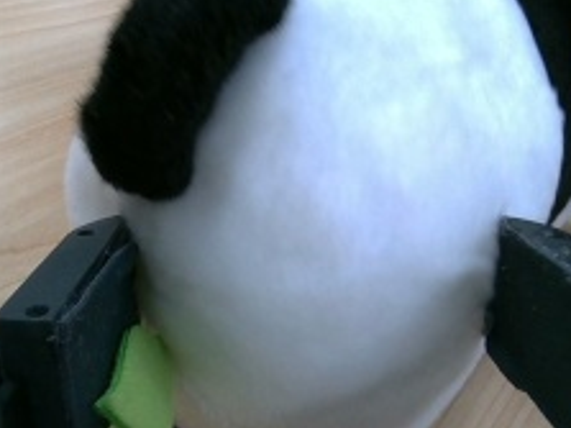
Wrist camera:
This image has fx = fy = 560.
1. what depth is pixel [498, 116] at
Maybe 11.7 centimeters.
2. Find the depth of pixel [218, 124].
The camera is 10.4 centimeters from pixel [218, 124].
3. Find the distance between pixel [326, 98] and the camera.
It's 10.4 centimeters away.
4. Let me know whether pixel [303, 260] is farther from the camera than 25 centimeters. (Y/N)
N.
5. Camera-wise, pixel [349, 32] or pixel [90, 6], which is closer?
Pixel [349, 32] is closer.
